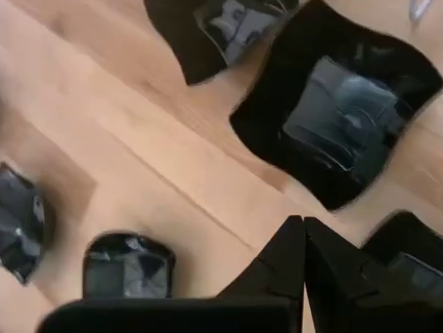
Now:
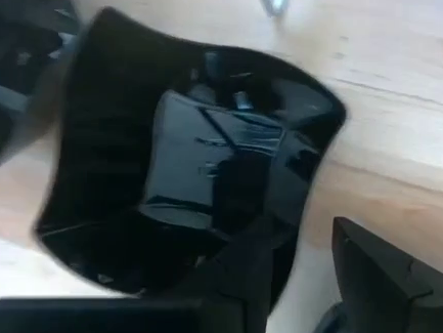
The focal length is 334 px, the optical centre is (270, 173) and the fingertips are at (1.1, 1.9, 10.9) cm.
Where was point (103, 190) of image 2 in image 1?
[275, 103]
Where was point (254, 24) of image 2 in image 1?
[398, 24]
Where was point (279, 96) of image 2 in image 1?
[402, 73]
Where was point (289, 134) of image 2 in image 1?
[400, 99]
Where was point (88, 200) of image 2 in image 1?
[265, 107]
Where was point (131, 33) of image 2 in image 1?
[324, 14]
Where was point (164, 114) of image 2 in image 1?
[318, 69]
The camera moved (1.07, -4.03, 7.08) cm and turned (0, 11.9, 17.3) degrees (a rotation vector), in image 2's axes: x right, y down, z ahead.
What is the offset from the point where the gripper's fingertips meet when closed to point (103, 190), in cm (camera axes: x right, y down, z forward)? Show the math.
Same point in image 1: (275, 103)
Lens distortion: small
Corrected for the turn = (275, 103) rotated by (0, -11.9, -17.3) degrees = (184, 114)
Shift in x = 184 - 103 = 81 px
Pixels from centre = 184 - 270 = -86 px
Depth = (focal length · move right - pixels from centre · move ahead) / shift = (334 · 1.07 - (-86) · 7.08) / 81 = (357.38 - (-608.88)) / 81 = 966.26 / 81 = 11.9 cm
Right of the camera = (x - centre x) · depth / focal length = (103 - 270) · 11.9 / 334 = -6.0 cm
Down from the camera = (y - centre y) · depth / focal length = (190 - 173) · 11.9 / 334 = 0.6 cm
Offset = (right, down, depth) - fingertips = (-6.0, 0.6, 11.9) - (1.1, 1.9, 10.9) = (-7.1, -1.3, 1.0) cm
Would closing now pinch that exact spot? no
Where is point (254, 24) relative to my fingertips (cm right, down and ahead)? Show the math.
Same point in image 1: (398, 24)
Lens distortion: small
Corrected for the turn = (398, 24) rotated by (0, -11.9, -17.3) degrees = (277, 10)
Shift in x = 277 - 254 = 23 px
Pixels from centre = 277 - 270 = 7 px
Depth = (focal length · move right - pixels from centre · move ahead) / shift = (334 · 1.07 - 7 · 7.08) / 23 = (357.38 - 49.56) / 23 = 307.82 / 23 = 13.4 cm
Right of the camera = (x - centre x) · depth / focal length = (254 - 270) · 13.4 / 334 = -0.6 cm
Down from the camera = (y - centre y) · depth / focal length = (24 - 173) · 13.4 / 334 = -6.0 cm
Offset = (right, down, depth) - fingertips = (-0.6, -6.0, 13.4) - (1.1, 1.9, 10.9) = (-1.7, -7.9, 2.5) cm
Would closing now pinch that exact spot? no
